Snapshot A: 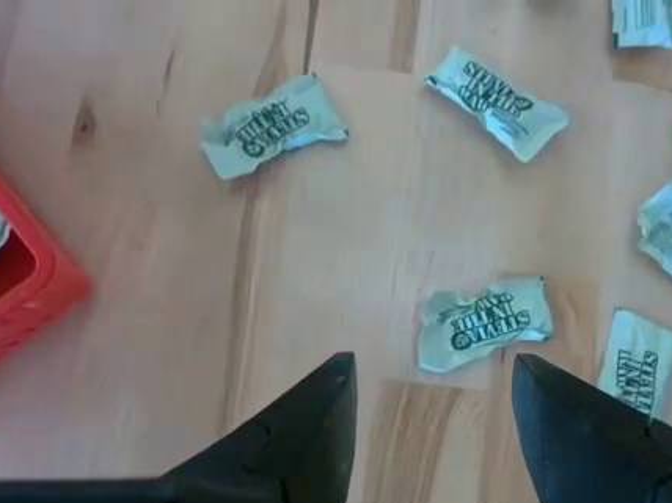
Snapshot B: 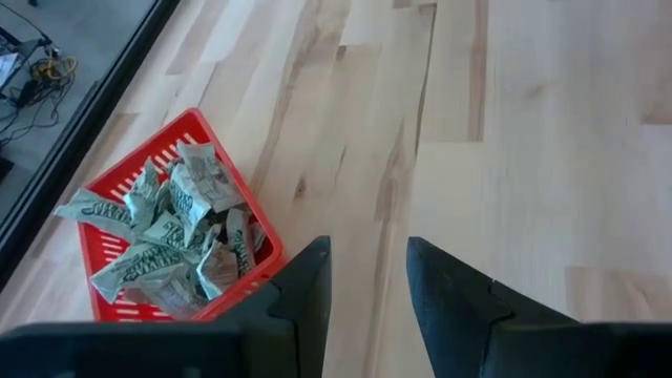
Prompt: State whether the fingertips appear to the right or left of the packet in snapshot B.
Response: right

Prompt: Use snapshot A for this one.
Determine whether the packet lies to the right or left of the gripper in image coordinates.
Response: right

